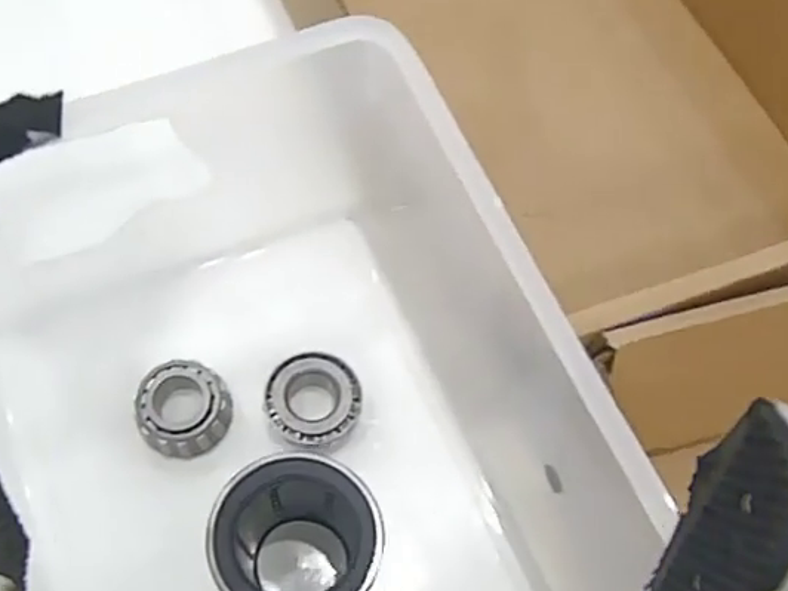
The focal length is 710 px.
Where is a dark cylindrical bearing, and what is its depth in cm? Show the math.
Pixel: (182, 406)
Opposite edges: (135, 409), (233, 409)
Size in the image = 233 - 135 = 98 px
True size ≈ 3.7 cm
Distance from the camera = focal length × true size / size in the image = 710 × 3.7 / 98 = 26.8 cm
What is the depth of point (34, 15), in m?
0.360
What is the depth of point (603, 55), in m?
0.348
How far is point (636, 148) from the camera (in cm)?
32.9
